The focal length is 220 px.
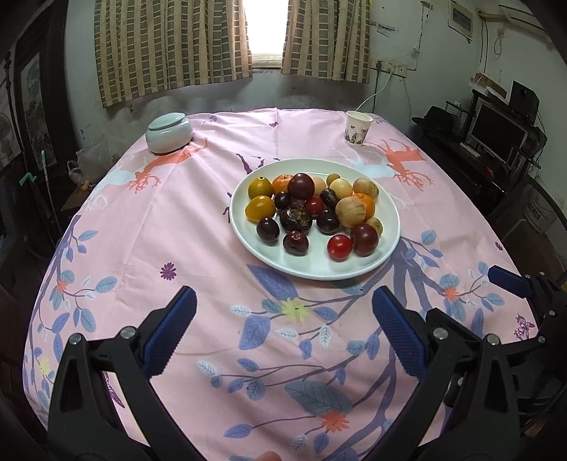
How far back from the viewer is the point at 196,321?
218mm

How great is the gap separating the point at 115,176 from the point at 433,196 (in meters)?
0.743

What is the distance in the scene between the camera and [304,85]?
1035 mm

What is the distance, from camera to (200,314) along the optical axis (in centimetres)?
22.5

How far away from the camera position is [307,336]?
0.212 metres

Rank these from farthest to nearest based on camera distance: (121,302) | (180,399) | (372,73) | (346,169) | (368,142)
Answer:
(372,73) → (368,142) → (346,169) → (121,302) → (180,399)

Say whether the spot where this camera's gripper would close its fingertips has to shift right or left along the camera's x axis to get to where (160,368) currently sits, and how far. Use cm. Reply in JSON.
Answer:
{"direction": "left", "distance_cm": 4.9}

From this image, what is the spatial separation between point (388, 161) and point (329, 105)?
0.854 m

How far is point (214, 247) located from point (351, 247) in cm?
18.5

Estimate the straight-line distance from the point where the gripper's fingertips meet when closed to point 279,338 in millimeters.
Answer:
116

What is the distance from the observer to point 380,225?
0.290 metres

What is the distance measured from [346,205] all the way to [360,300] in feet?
0.409

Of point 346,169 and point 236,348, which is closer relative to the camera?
point 236,348

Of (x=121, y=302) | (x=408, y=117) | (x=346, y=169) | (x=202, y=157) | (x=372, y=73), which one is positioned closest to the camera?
(x=121, y=302)

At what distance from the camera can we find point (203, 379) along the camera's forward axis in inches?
6.72

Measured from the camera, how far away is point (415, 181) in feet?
1.364

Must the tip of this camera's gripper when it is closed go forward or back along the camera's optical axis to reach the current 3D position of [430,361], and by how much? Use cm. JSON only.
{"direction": "back", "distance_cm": 7.7}

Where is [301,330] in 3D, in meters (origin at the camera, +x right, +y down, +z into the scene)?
(0.020, 0.114, 0.217)

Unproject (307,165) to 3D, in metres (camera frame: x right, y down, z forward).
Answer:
(0.046, -0.114, 0.404)

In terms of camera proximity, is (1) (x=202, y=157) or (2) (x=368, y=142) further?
(2) (x=368, y=142)

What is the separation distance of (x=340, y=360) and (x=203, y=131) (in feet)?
2.133

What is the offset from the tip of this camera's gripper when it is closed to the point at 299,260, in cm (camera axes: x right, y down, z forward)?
(2.1, 1.0, 14.7)

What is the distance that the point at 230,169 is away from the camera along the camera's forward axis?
437mm

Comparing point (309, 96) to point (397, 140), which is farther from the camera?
point (309, 96)

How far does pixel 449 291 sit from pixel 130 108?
1.593 m

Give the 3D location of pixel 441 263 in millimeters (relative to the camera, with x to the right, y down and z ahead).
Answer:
(246, 59, 272)

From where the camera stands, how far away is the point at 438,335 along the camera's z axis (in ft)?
0.201
